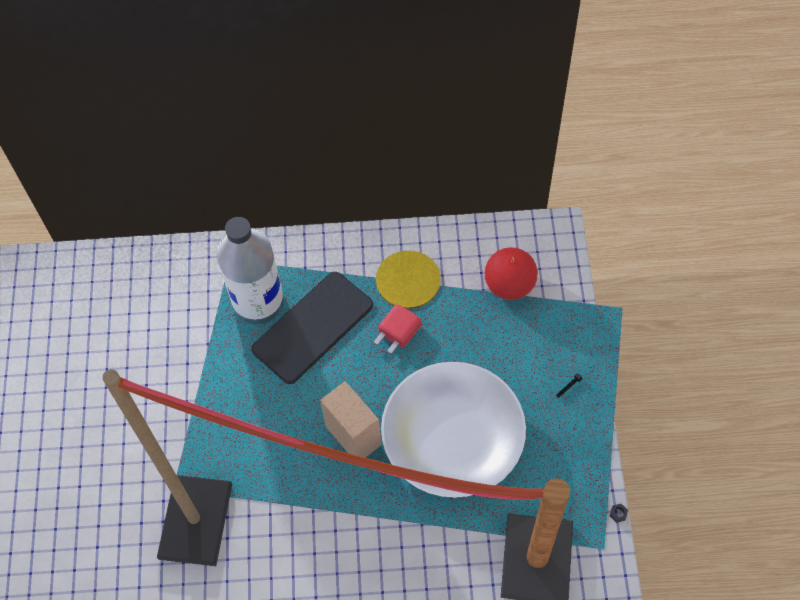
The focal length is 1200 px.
Prompt: Give the 3D distance separating the bottle at pixel (250,272) and the phone at pixel (312,327).
A: 0.14 meters
B: 0.09 meters
Response: A

Prompt: What distance separates the bottle at pixel (250,272) from the camera?
A: 3.21 meters
B: 0.67 meters
C: 1.46 meters
D: 0.30 meters
Response: C

Prompt: Estimate, in the real 3D scene, the distance from the coaster at pixel (408,279) to the box at pixel (351,421).
A: 0.06 meters
B: 0.13 meters
C: 0.52 meters
D: 0.26 meters
Response: D

Prompt: Estimate the distance from the camera to the coaster at pixel (408,279).
A: 0.80 meters
B: 1.60 meters
Response: B

Prompt: depth of the box at pixel (351,421)
A: 0.15 meters
B: 1.42 meters
C: 0.32 meters
D: 0.68 meters
Response: B

Prompt: So how far away from us is point (174,511) in this picture?
A: 0.96 meters
B: 0.64 meters
C: 1.45 meters
Response: C

Prompt: which is nearer, the phone at pixel (312,327) or point (596,269)
A: the phone at pixel (312,327)
B: point (596,269)
Response: A

Prompt: Say how far point (376,357) is from point (596,269).
A: 1.98 meters
B: 0.93 meters
Response: B

